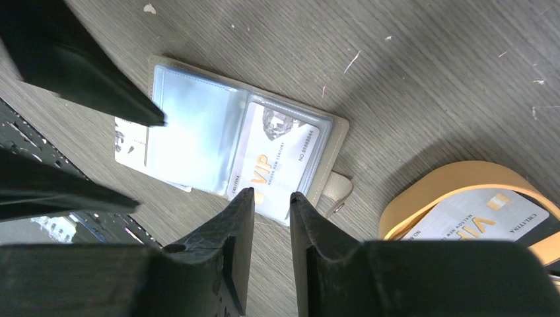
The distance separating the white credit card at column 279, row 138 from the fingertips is 68 millimetres.
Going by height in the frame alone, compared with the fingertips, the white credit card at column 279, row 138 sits higher.
